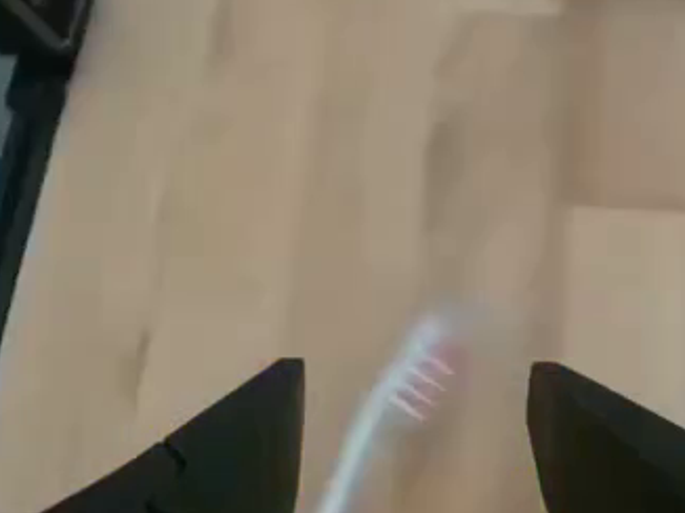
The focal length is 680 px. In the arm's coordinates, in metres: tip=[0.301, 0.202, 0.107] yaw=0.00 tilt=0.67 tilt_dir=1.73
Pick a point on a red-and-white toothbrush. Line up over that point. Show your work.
Red-and-white toothbrush: pixel (377, 438)
Where the gripper would land: (445, 434)
Gap right in the picture ~ -0.022 m
Gap up in the picture ~ -0.001 m
Picture right, in the arm's axes = (cos(yaw), sin(yaw)) = (cos(0.00), sin(0.00)) = (1.000, 0.000)
Picture up, in the arm's axes = (-sin(yaw), cos(yaw)) = (0.000, 1.000)
Move = gap right * picture right + gap up * picture up = -0.022 * (1.000, 0.000) + (-0.001) * (0.000, 1.000) = (-0.022, -0.001) m
Target = tip + move = (0.301, 0.202) + (-0.022, -0.001) = (0.279, 0.201) m
Distance to move = sqrt((-0.022)**2 + (-0.001)**2) = 0.022 m
Lined up before the move (within 0.02 m)? 0.022 >= 0.02, so no
